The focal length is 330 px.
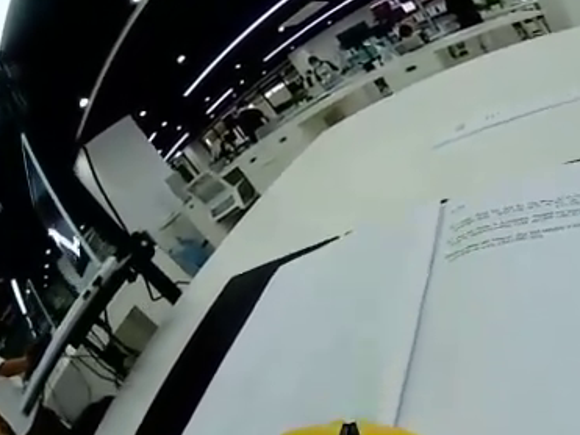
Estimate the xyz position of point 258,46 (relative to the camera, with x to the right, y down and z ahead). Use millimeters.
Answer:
(-705, -3323, 5768)

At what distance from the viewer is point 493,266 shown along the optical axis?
136 millimetres

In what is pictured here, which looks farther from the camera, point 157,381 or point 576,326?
point 157,381

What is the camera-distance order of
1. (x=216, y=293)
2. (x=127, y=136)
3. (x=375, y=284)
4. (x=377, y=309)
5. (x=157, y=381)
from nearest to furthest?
(x=377, y=309) → (x=375, y=284) → (x=157, y=381) → (x=216, y=293) → (x=127, y=136)

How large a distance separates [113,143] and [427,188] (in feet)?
16.731

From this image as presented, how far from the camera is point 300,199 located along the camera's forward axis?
513 mm

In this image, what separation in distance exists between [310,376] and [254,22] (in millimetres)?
5916

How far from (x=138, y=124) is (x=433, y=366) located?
5.913 meters

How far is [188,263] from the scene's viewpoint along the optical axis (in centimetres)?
384.6

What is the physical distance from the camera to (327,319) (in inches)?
7.90

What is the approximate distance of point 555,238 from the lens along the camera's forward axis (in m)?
0.120

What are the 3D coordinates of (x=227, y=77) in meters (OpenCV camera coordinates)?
(-1.256, -2.708, 5.892)

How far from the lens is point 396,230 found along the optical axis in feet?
0.756

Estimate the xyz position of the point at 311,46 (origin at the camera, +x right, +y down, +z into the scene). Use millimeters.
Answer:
(293, -3386, 5871)

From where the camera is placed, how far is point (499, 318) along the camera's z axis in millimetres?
111

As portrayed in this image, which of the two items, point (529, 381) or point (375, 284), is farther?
point (375, 284)

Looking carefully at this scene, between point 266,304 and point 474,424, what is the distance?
221mm

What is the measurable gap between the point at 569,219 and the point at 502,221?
0.135ft

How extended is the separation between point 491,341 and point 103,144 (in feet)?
17.043

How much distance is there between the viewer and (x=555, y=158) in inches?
7.17

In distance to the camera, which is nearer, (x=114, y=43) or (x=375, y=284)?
(x=375, y=284)

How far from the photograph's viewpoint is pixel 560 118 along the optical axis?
0.222 m

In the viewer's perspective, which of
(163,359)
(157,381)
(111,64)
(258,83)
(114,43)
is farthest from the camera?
(258,83)
